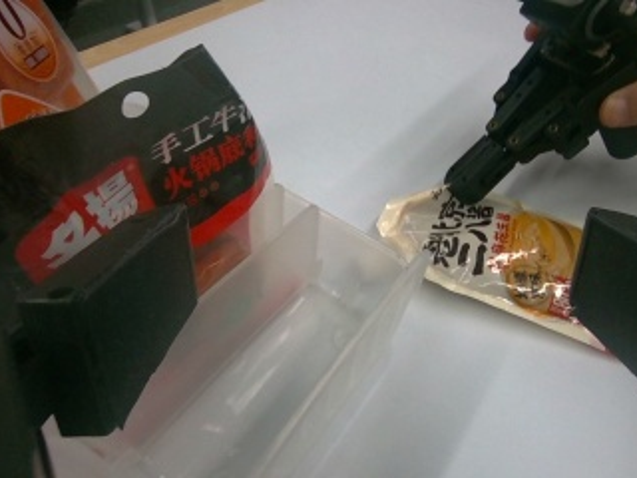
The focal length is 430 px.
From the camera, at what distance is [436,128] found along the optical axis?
352 millimetres

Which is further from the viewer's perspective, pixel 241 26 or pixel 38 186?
pixel 241 26

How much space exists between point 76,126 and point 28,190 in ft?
0.061

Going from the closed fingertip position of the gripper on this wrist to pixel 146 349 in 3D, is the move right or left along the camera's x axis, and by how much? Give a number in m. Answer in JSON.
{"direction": "left", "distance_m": 0.050}

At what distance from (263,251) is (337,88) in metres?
0.245

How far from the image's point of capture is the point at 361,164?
1.055 ft

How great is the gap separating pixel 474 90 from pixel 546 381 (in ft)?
0.909

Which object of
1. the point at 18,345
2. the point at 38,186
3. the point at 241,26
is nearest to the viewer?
the point at 18,345

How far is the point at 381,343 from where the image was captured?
0.616 ft

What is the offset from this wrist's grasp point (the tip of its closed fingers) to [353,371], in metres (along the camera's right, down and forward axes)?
(-0.005, 0.049, 0.057)

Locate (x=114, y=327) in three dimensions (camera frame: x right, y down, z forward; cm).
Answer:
(-3.2, 1.4, 7.1)

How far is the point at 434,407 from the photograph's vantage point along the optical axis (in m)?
0.206

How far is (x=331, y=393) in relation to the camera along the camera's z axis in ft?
0.479

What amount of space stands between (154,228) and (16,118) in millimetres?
137

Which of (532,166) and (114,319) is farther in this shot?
(532,166)

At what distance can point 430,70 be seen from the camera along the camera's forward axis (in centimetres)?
41.2

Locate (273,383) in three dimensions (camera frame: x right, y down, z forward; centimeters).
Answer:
(-2.1, 7.1, 21.3)

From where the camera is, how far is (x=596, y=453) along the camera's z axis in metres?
0.190

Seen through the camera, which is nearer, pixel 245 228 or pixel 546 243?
pixel 245 228

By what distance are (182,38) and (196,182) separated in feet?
1.179

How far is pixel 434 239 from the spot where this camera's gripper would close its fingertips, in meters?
0.156

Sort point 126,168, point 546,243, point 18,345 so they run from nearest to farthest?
point 18,345 → point 126,168 → point 546,243

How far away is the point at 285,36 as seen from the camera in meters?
0.453

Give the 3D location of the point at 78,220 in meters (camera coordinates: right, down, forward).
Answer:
(-0.064, -0.005, 0.120)

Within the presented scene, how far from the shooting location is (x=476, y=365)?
0.719ft

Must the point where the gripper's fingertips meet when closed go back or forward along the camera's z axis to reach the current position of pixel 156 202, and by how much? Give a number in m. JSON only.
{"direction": "forward", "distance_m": 0.035}

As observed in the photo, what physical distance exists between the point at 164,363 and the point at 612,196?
31.2cm
